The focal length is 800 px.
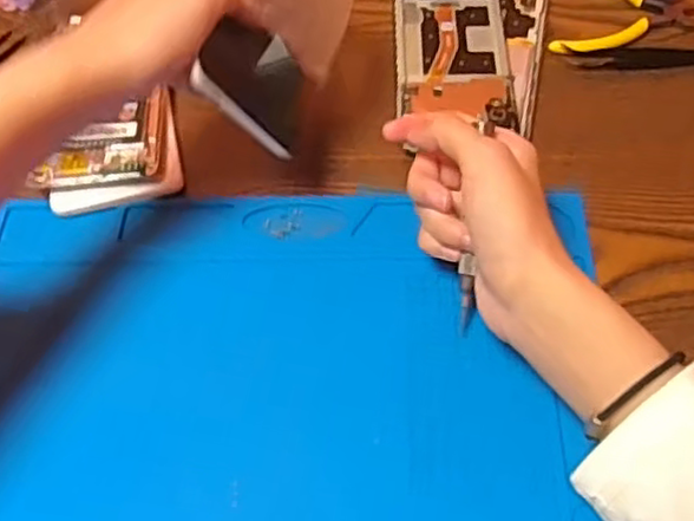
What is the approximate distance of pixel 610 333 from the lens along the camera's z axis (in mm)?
323

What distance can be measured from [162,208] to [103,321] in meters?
0.07

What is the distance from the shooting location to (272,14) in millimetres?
385

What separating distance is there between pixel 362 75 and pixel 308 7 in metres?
0.11

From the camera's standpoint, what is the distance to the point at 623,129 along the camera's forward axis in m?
0.47

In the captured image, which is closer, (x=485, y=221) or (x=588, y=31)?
(x=485, y=221)

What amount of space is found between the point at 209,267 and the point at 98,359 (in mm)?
71

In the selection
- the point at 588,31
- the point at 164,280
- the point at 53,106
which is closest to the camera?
the point at 53,106

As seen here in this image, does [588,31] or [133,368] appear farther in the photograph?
[588,31]

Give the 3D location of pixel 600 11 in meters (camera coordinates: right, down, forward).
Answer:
(0.174, -0.171, 0.532)

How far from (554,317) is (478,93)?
0.629 feet

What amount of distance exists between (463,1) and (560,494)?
1.081ft

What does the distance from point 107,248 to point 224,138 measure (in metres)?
0.10

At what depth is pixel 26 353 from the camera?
0.41 meters

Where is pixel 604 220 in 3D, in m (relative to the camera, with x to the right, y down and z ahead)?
(0.145, -0.023, 0.441)

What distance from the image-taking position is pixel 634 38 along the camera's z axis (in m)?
0.52

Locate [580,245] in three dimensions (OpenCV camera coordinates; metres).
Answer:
(0.127, -0.009, 0.426)

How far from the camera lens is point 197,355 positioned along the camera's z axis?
40.9 centimetres

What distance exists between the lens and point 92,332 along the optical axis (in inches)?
16.50

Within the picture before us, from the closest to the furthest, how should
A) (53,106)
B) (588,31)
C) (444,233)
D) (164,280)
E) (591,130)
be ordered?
(53,106)
(444,233)
(164,280)
(591,130)
(588,31)

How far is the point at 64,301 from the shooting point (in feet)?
1.41

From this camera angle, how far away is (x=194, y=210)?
455mm

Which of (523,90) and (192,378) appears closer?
(192,378)
